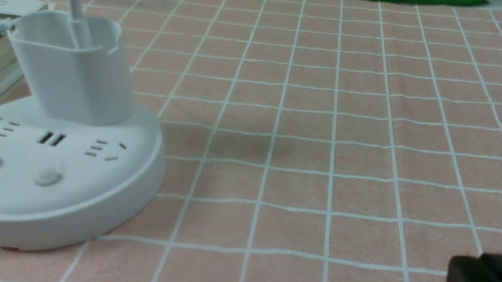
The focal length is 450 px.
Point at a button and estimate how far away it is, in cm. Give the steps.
Pixel: (48, 176)
Edge pixels: (36, 178), (61, 176)
Size in pixels = √((61 - 36)² + (178 - 176)²) = 25 px
True size ≈ 1.4 cm
Distance = focal length × true size / size in pixels = 450 × 1.4 / 25 = 25.2 cm
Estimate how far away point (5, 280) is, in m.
0.240
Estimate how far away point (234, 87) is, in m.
0.400
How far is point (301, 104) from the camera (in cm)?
38.8
